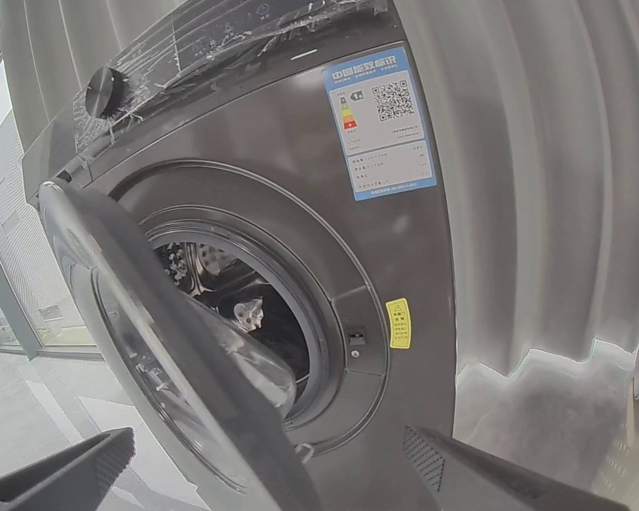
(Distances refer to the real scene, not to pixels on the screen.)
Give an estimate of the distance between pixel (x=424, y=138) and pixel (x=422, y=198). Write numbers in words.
Five centimetres
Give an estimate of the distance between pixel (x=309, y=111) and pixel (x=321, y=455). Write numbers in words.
Forty-three centimetres
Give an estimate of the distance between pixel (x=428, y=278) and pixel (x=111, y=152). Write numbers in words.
Thirty-six centimetres
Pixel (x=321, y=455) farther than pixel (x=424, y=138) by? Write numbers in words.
Fifteen centimetres
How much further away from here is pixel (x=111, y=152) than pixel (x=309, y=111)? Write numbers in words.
Five centimetres
